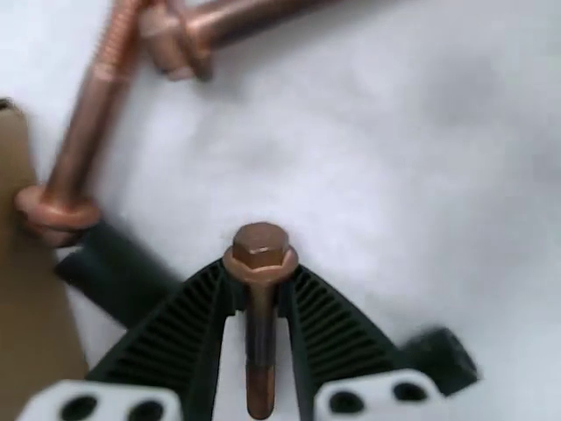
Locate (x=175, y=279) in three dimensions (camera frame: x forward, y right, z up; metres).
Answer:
(0.123, -0.033, -0.021)

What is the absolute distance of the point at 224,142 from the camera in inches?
4.15

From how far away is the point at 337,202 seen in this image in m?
0.111

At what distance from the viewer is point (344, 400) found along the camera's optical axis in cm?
7.6

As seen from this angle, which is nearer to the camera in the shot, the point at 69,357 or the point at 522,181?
the point at 522,181

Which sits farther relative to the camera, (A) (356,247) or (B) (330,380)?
(A) (356,247)

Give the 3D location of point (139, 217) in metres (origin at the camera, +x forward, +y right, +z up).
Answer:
(0.114, -0.041, -0.002)

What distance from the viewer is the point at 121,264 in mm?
115

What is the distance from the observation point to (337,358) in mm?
89

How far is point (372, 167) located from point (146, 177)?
6.2 centimetres

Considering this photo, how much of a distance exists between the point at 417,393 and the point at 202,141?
0.077 metres

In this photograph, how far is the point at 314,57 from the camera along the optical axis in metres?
0.097

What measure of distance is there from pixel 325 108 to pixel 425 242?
4.9 centimetres

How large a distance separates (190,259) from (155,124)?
0.040 m

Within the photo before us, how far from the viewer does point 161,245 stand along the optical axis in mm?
118

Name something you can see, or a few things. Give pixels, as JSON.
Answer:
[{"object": "copper bolt", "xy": [259, 249]}]

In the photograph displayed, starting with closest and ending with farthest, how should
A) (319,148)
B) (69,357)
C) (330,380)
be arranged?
(330,380) < (319,148) < (69,357)

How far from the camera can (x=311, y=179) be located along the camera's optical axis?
0.357ft
